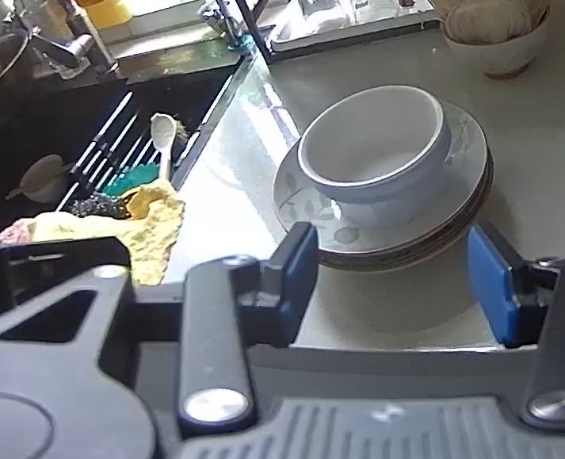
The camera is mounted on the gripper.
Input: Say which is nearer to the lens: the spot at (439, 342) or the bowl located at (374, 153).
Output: The spot at (439, 342) is nearer.
